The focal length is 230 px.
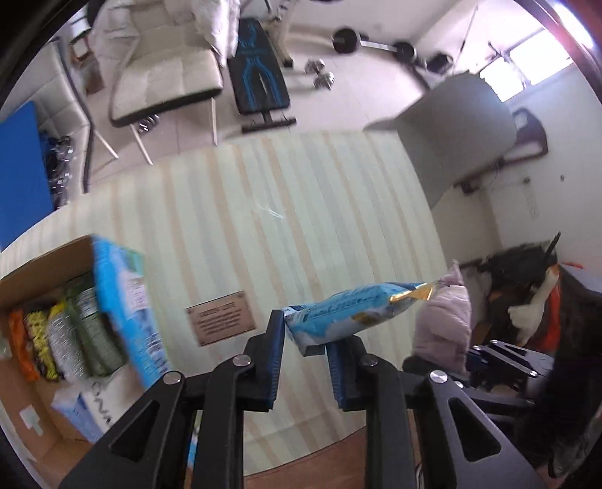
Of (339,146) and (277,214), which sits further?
(339,146)

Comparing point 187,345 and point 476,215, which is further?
point 476,215

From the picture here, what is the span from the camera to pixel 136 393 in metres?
0.162

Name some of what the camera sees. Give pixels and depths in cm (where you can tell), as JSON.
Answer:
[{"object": "cream padded chair", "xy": [165, 82], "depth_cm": 53.5}, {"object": "table", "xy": [301, 210], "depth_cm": 30.3}, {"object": "open cardboard box", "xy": [45, 263]}, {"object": "small brown label plate", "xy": [221, 318], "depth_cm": 25.4}, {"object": "light-blue snack packet", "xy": [349, 312], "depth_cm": 8.4}]

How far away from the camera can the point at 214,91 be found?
23.97 inches

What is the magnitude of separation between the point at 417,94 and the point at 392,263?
7.145 feet

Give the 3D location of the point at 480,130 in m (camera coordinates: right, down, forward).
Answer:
(0.703, -0.489, 0.612)

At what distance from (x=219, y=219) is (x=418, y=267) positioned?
12.47 inches

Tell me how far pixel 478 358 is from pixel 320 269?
0.710ft

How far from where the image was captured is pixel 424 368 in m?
0.141

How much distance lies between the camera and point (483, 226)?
160.8 cm

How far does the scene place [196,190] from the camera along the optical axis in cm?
26.2

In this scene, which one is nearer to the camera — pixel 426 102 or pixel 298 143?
pixel 298 143

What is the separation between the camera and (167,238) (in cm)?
24.5

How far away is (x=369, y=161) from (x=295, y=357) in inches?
12.56

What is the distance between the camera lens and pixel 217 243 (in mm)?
264

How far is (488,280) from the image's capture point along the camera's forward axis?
1.550m

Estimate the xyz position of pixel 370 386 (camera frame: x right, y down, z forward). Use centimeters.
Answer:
(2.3, 4.5, 6.7)
